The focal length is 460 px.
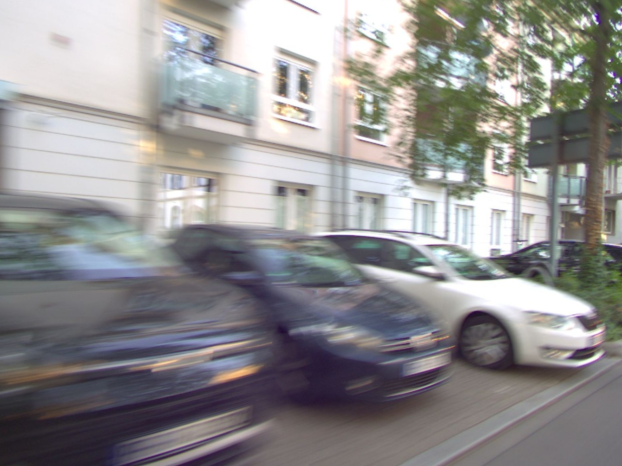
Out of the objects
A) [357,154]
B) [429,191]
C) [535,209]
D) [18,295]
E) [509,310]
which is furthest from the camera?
[535,209]

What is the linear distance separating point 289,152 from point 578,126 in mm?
6021

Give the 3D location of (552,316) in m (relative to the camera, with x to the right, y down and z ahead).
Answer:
(2.69, 0.91, 5.44)

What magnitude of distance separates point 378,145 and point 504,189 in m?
8.21

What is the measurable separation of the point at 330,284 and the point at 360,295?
0.36m

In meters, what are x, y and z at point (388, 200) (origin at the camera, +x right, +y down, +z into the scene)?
(2.29, -0.93, 14.09)

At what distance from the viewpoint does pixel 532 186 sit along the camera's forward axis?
2156cm

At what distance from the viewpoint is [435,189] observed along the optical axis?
15915 mm

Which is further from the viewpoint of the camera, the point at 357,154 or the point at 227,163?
the point at 357,154

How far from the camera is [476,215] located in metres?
18.0

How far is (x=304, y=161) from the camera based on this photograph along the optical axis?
1154 cm

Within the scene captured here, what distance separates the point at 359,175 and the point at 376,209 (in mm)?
1527

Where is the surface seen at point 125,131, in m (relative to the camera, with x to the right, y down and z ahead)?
(-3.44, -1.82, 8.31)

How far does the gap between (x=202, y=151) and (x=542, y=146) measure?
7.25 meters

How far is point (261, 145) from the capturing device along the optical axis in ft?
34.5

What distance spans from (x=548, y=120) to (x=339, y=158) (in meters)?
4.78

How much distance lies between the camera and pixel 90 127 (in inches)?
309

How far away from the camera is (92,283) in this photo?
2.66 m

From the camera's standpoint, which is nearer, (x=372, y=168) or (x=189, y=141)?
(x=189, y=141)

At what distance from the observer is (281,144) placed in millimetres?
11000

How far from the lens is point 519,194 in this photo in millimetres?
20437

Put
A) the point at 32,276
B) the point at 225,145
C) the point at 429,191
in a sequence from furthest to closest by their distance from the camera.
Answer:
the point at 429,191, the point at 225,145, the point at 32,276

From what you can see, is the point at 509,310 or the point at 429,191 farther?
the point at 429,191
